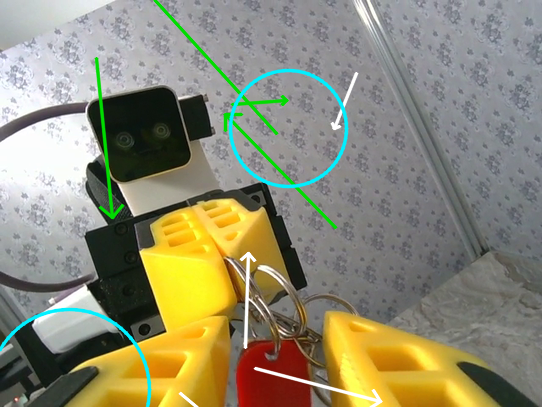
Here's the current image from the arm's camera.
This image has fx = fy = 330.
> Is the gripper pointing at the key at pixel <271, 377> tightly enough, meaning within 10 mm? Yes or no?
No.
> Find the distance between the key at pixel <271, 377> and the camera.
112 mm from the camera.
